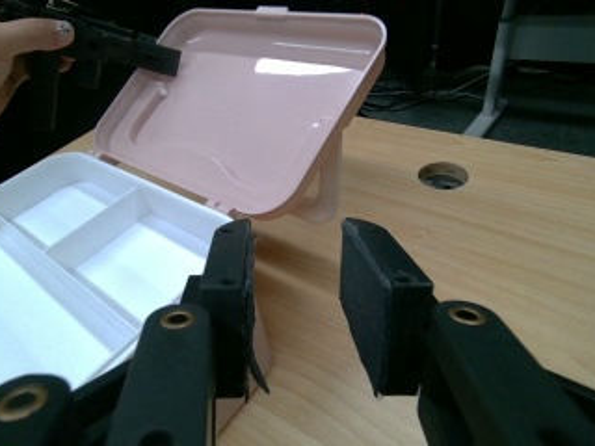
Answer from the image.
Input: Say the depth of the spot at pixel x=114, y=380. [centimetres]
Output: 6.3 centimetres
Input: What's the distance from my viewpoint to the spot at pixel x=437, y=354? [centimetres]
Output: 6.8 centimetres
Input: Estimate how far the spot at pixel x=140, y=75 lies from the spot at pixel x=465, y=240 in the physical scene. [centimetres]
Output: 33.2 centimetres
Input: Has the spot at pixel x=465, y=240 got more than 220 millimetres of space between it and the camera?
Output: yes
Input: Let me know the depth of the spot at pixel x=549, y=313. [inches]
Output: 12.2 inches
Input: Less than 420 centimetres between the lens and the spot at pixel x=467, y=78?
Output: yes
